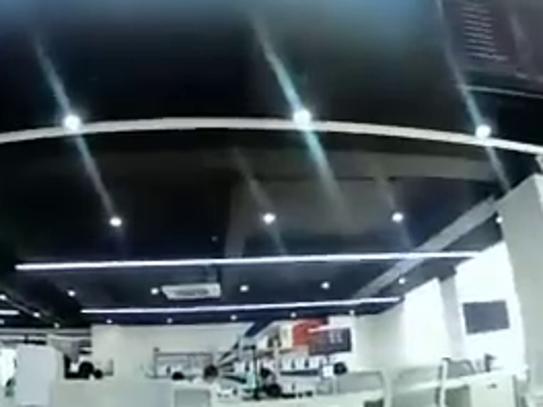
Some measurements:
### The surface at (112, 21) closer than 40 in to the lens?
no

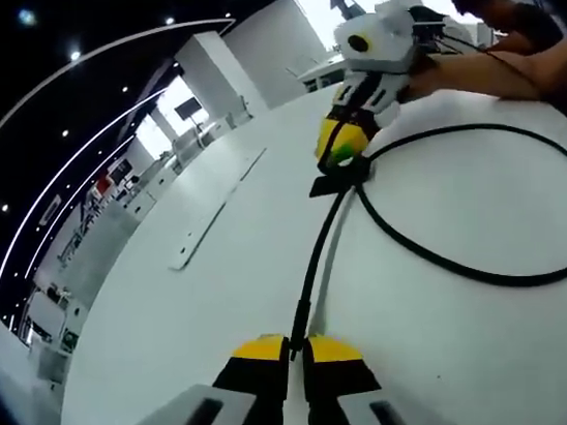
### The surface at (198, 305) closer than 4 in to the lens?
no

